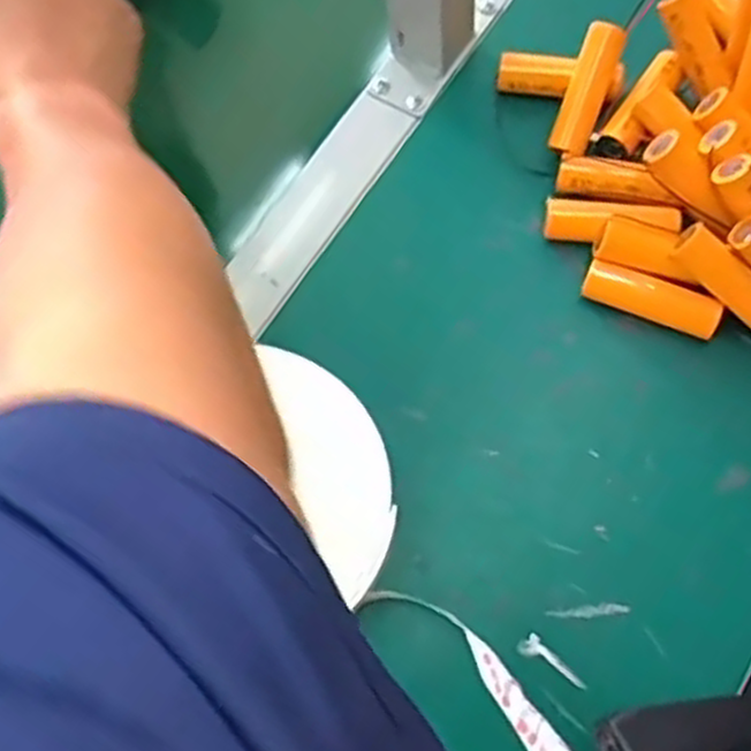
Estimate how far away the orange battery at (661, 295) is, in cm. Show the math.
Endpoints: (584, 275), (720, 323)
Actual span: about 7.6 cm
Span in pixels = sqrt((720 - 584)^2 + (323 - 275)^2) = 144 px
Focal length: about 860 px
Depth = focal length * actual span / span in pixels = 860 * 7.6 / 144 = 45.4 cm
